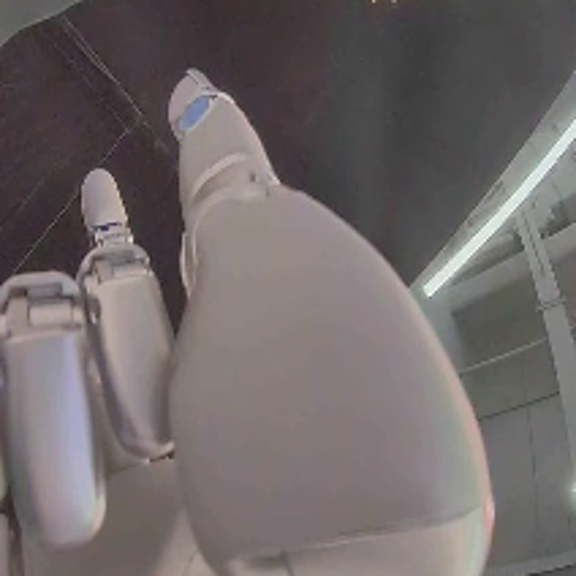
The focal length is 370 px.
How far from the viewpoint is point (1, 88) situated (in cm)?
56.6

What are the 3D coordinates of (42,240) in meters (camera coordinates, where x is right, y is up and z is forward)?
(-0.500, 0.070, 0.632)

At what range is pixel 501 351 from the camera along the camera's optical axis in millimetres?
2547

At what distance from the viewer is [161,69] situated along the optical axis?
2.637 feet

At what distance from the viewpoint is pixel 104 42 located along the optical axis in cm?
74.6

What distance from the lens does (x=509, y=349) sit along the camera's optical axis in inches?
98.25

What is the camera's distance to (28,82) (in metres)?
0.62

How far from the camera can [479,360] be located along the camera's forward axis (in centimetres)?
267.5

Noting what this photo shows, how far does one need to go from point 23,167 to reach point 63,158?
10.3 cm

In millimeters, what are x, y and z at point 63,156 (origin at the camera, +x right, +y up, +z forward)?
(-497, 233, 689)

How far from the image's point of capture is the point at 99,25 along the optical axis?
0.72 metres

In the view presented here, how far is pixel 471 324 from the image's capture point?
287.5 centimetres

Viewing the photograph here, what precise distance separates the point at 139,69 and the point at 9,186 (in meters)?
0.41

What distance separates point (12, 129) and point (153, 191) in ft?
1.25

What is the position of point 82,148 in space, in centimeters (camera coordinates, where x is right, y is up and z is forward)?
(-47.4, 25.9, 73.3)
